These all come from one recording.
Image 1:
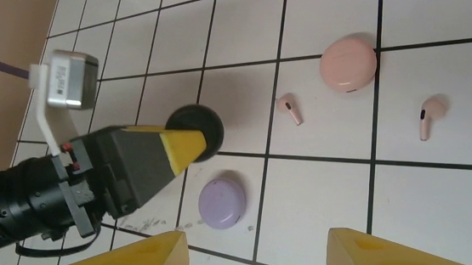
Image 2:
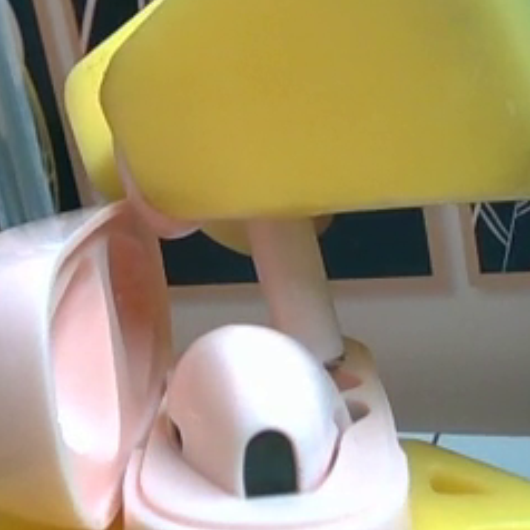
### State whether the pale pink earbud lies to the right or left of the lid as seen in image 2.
Right.

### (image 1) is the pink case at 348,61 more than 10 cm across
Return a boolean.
False

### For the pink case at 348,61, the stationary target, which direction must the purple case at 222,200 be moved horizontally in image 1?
Right.

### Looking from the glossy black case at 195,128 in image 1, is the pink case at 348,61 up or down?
Up.

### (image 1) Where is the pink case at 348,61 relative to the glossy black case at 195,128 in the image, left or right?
Right.

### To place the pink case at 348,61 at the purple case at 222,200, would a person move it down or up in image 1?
Down.

